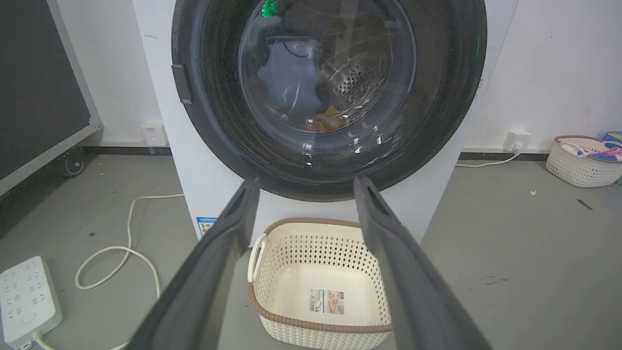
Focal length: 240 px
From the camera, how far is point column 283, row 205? 578 millimeters
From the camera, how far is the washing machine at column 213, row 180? 534 millimeters
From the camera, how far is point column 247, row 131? 457 millimeters
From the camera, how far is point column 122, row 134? 1082 millimeters
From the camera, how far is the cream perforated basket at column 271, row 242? 569 millimeters
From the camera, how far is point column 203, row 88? 400 millimeters
